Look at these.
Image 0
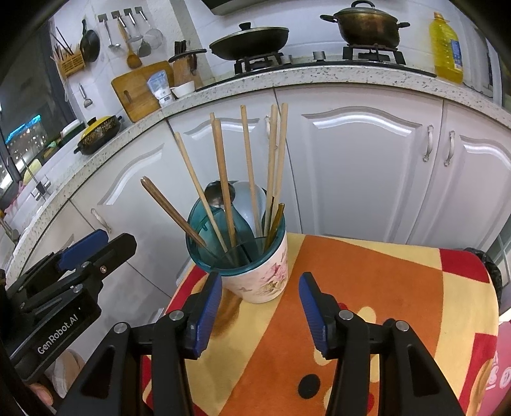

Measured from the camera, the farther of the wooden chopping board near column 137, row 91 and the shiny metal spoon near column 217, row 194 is the wooden chopping board.
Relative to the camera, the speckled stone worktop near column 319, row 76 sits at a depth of 13.1in.
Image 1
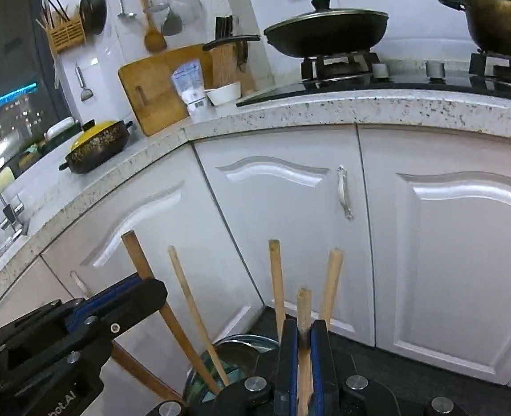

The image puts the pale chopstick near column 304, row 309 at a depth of 4.9in.
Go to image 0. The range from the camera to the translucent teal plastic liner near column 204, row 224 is 10.4in.
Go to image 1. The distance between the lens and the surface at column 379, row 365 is 25.9in.
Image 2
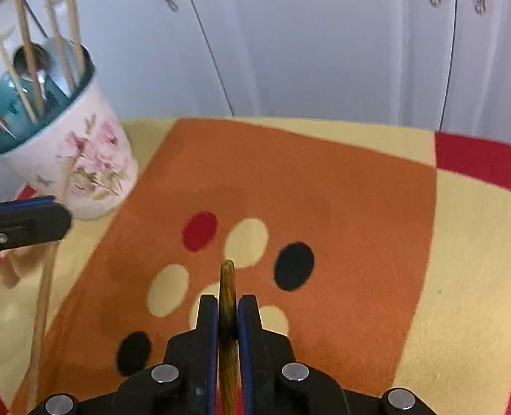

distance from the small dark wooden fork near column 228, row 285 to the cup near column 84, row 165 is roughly 7.4in
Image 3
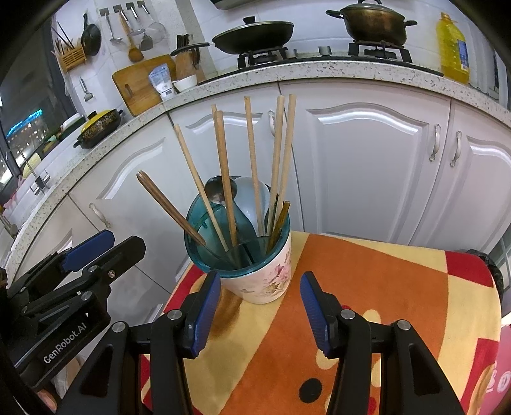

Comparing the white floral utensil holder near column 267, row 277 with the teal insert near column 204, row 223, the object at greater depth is the teal insert.
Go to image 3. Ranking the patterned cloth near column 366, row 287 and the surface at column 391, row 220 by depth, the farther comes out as the surface at column 391, row 220.
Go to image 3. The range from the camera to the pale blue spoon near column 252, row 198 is 9.5in.
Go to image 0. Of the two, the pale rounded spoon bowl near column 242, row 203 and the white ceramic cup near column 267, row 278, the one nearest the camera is the white ceramic cup.
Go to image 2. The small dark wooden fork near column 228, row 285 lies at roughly 5.1in from the camera.
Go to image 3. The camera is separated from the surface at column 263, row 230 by 9.9in.
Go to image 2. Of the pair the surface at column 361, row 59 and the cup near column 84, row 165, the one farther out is the surface at column 361, row 59.
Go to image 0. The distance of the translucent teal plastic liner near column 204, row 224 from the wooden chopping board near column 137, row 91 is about 36.7in.
